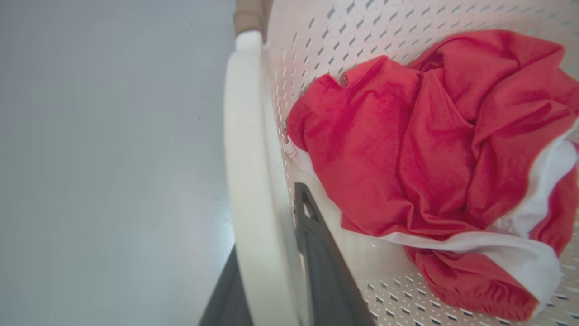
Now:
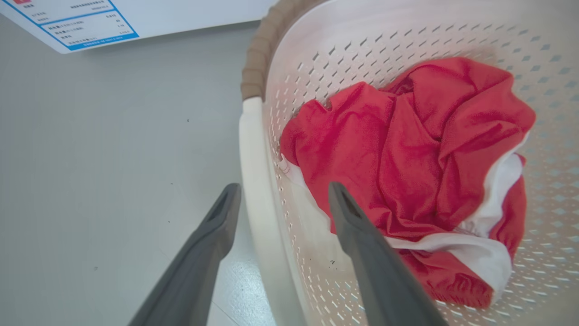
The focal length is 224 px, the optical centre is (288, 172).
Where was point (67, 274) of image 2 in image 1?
[94, 100]
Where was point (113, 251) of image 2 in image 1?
[128, 87]
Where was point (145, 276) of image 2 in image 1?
[150, 106]
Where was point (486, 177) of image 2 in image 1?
moved
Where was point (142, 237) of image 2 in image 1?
[149, 79]
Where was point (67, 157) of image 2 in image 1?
[97, 19]
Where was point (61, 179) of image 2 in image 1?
[93, 34]
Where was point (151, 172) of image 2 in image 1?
[158, 35]
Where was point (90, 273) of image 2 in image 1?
[111, 101]
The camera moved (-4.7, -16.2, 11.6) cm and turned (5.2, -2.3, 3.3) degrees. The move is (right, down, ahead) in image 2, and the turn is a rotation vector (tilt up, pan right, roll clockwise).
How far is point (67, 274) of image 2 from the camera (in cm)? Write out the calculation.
Same point in image 1: (94, 100)
Lens distortion: too large to triangulate
Depth by eye ~ 21.5 cm
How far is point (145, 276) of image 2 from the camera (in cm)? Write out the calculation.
Same point in image 1: (150, 106)
Lens distortion: small
With the camera's turn undone = (150, 106) rotated by (-5.2, 2.3, -3.3) degrees = (162, 136)
Parallax in y = 136 - 276 = -140 px
Pixels from centre = 136 - 172 = -36 px
Depth = (focal length * move down - pixels from centre * move ahead) / parallax = (224 * (-16.2) - (-36) * 11.6) / (-140) = (-3628.8 - (-417.6)) / (-140) = -3211.2 / (-140) = 22.9 cm
